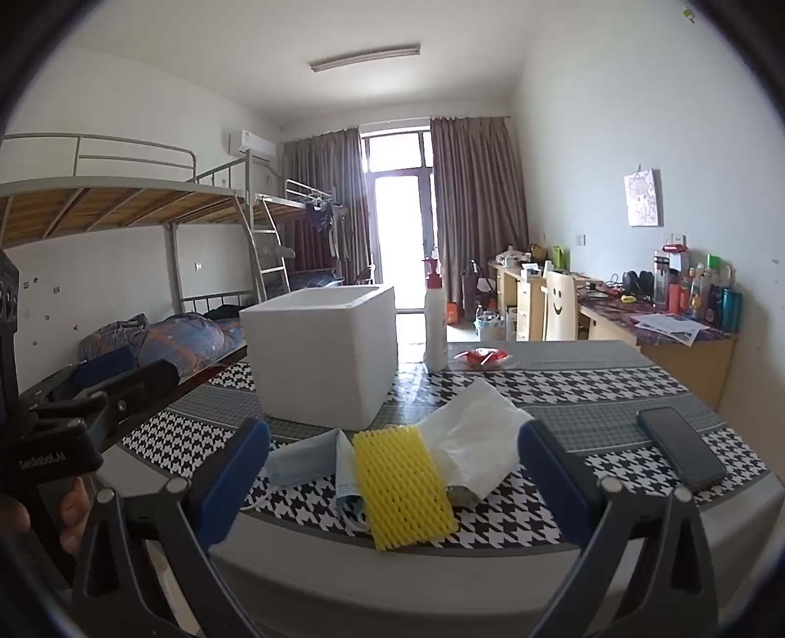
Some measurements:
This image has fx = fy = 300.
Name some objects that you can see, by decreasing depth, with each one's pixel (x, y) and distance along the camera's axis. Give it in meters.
1. brown curtain: [326, 162], 3.670 m
2. brown curtain: [480, 196], 3.493 m
3. white air conditioner: [241, 142], 2.676 m
4. wooden desk: [528, 294], 1.820 m
5. white chair: [562, 314], 1.159 m
6. white pump bottle: [435, 356], 0.522 m
7. white foam box: [325, 357], 0.344 m
8. blue face mask: [328, 454], 0.286 m
9. white tissue: [471, 439], 0.269 m
10. yellow foam net: [403, 491], 0.221 m

